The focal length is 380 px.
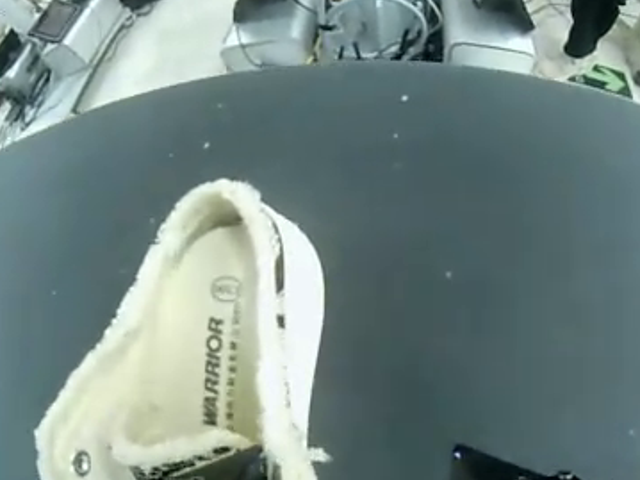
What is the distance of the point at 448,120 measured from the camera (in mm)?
204

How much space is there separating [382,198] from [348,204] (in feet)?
0.059

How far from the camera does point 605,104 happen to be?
0.190 metres

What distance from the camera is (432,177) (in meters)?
0.194

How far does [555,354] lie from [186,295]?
0.593 feet

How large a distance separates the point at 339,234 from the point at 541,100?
0.508 ft

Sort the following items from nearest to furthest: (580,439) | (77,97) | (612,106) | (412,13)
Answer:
(580,439) < (612,106) < (412,13) < (77,97)

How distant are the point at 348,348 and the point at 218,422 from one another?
72mm

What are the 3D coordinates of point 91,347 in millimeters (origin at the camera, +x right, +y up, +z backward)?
(-153, -61, -209)

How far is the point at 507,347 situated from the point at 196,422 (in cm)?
15.3

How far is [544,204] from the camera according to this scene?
0.178 metres

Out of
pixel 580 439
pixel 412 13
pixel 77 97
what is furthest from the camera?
pixel 77 97

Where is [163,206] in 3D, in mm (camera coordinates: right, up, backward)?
(-99, 25, -226)

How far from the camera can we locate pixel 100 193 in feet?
0.806

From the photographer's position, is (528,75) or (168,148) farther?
(168,148)

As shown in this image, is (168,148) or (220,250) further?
(168,148)

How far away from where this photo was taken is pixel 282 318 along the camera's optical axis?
13.0 centimetres

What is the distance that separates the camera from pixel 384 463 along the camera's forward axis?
0.506 feet

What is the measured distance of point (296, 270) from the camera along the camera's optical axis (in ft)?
0.525

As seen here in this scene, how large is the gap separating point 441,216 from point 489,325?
60 mm

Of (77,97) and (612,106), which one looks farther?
(77,97)

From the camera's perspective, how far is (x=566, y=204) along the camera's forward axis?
175 mm

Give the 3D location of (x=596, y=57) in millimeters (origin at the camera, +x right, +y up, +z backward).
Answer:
(1001, 777, -1039)
